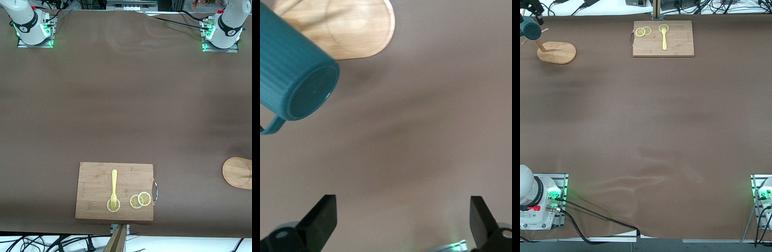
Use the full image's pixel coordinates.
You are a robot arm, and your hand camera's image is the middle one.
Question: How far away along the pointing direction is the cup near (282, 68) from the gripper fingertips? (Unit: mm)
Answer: About 36 millimeters.

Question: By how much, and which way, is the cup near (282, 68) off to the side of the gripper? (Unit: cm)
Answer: Left 10.6 centimeters.

